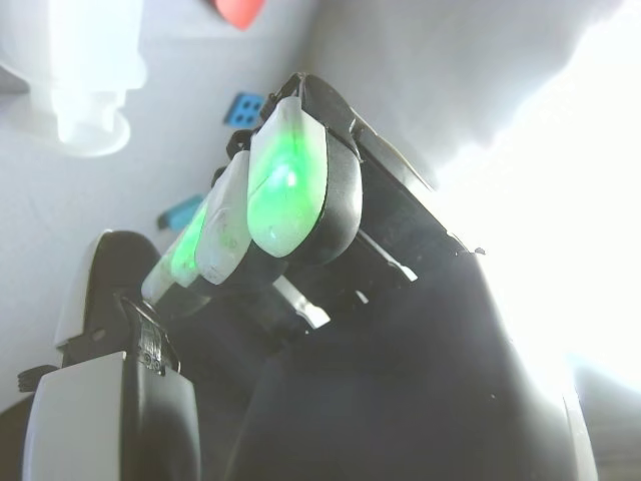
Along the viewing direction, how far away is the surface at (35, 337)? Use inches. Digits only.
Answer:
16.9
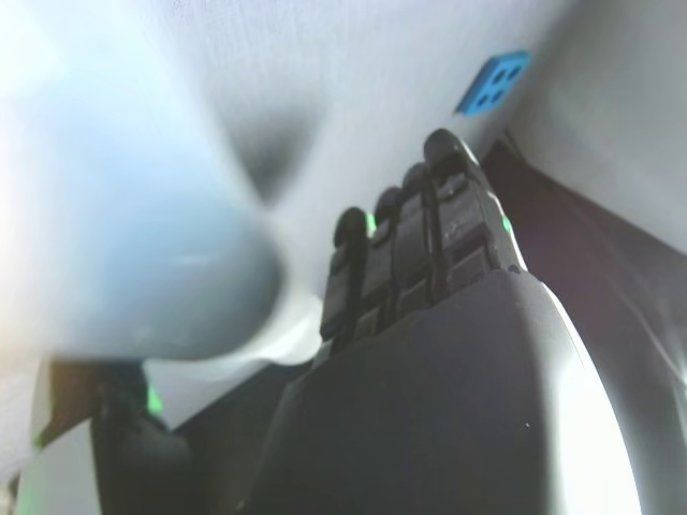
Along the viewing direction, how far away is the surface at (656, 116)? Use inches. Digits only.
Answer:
12.5
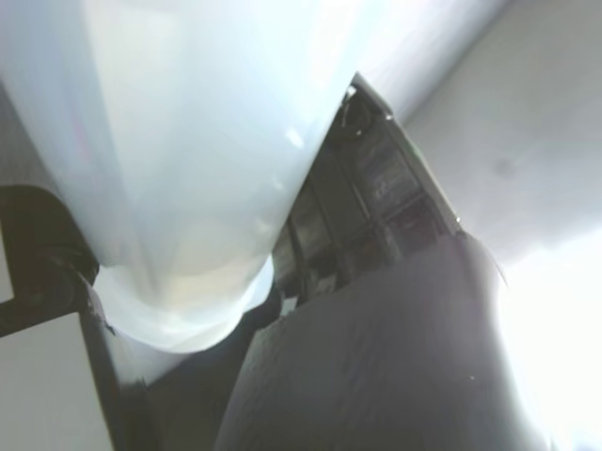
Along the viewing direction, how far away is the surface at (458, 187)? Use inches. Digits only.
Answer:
16.8
